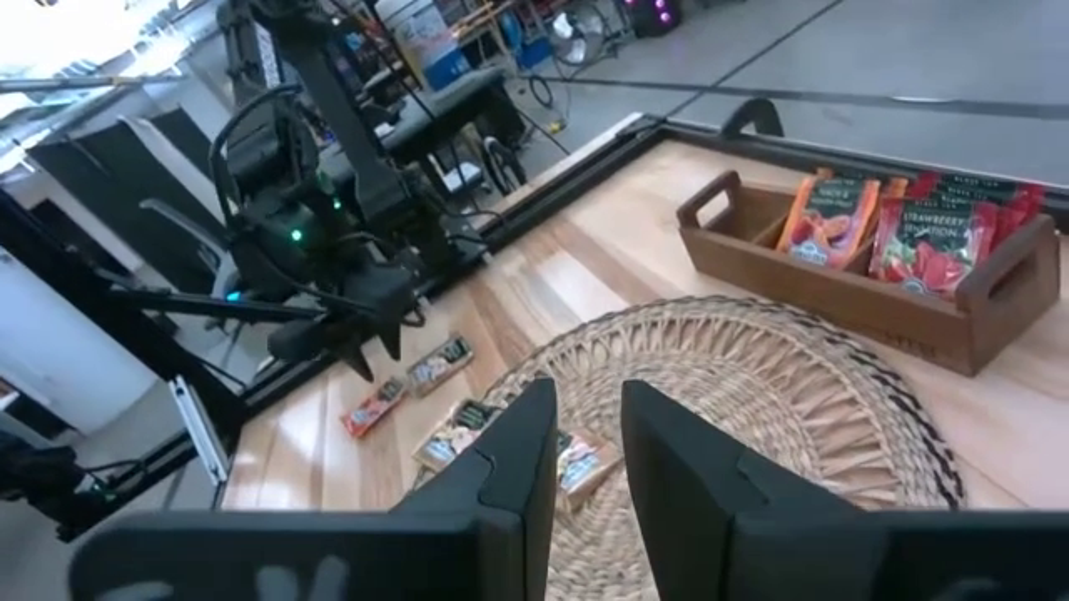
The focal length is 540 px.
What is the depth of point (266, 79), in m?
0.521
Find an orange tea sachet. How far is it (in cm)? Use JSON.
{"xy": [832, 207], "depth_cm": 38.6}
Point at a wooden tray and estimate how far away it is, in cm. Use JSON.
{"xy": [956, 333], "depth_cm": 29.4}
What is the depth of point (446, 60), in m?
1.095
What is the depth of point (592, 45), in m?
5.026
